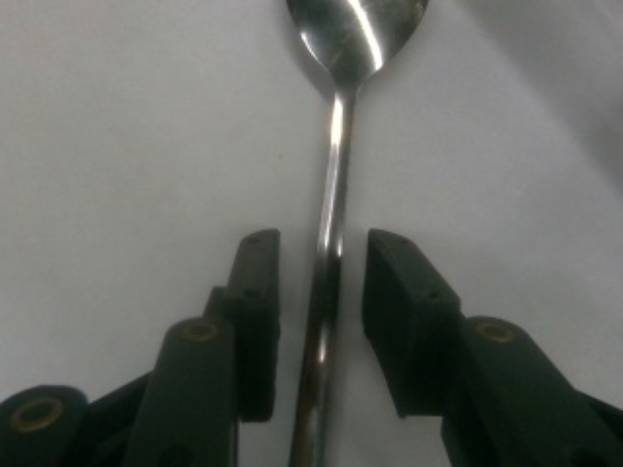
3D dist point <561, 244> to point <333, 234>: 2.3 inches
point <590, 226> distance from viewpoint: 4.5 inches
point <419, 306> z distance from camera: 2.7 inches
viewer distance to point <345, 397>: 4.4 inches
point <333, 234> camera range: 4.3 inches
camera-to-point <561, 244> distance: 4.5 inches
